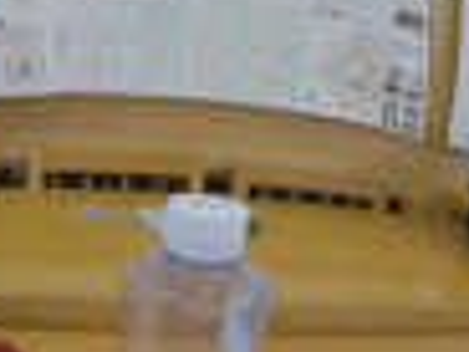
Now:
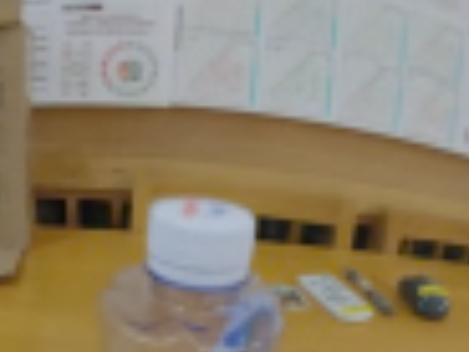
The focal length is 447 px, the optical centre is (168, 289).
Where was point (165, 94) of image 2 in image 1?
[50, 85]
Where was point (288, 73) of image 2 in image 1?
[144, 62]
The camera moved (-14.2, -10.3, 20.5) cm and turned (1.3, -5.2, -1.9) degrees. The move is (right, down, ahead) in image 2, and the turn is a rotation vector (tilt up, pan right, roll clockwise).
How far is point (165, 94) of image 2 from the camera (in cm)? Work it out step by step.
Match in image 1: (50, 85)
Lens distortion: too large to triangulate
Depth ≈ 62.4 cm
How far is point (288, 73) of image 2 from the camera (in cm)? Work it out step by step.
Match in image 1: (144, 62)
Lens distortion: too large to triangulate
Depth ≈ 60.4 cm
